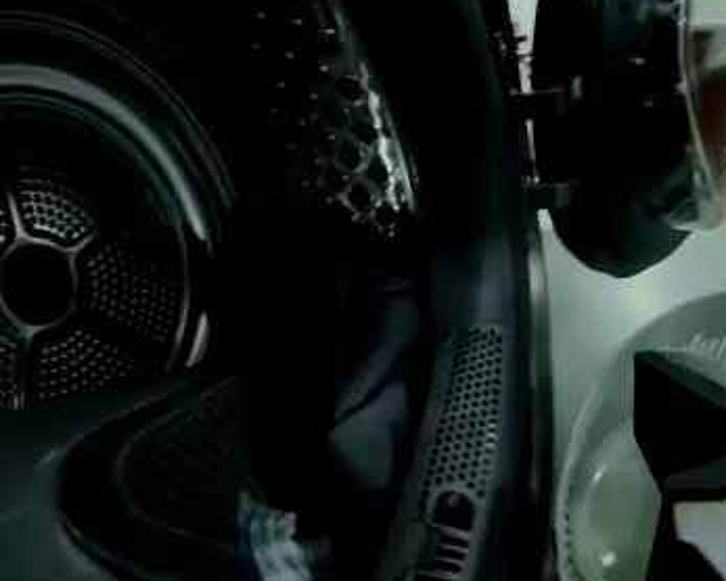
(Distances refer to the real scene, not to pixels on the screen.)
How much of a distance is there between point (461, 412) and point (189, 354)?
416 mm

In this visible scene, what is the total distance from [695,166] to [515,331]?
18.0 cm

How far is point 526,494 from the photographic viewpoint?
198 mm

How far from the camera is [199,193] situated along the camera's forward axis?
437 millimetres

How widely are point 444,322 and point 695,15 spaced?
0.965 ft

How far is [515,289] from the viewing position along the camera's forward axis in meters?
0.208

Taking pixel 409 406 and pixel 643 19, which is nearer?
pixel 643 19

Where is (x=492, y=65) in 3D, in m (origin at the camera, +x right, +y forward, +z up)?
(0.061, 0.120, 0.110)

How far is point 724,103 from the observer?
10.2 centimetres

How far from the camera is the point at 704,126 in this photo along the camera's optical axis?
0.111 metres

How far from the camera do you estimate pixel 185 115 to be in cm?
38.8

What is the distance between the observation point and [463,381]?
8.82 inches

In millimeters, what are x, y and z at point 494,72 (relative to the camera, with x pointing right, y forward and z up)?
(64, 125, 110)

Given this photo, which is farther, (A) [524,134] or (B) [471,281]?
(B) [471,281]

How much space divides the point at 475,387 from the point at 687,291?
58.3cm

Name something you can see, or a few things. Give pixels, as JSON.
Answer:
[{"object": "drum", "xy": [30, 268]}]

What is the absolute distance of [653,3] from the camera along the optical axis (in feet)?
0.274
